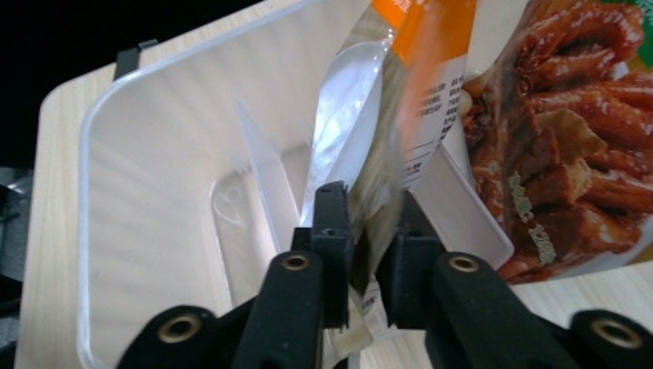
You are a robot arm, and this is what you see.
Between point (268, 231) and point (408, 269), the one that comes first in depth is point (408, 269).
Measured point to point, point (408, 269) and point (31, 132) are 116.8 centimeters apart.
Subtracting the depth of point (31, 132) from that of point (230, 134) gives -69.2 centimeters.
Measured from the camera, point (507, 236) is 14.9 centimeters away.
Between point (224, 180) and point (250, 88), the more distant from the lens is point (224, 180).
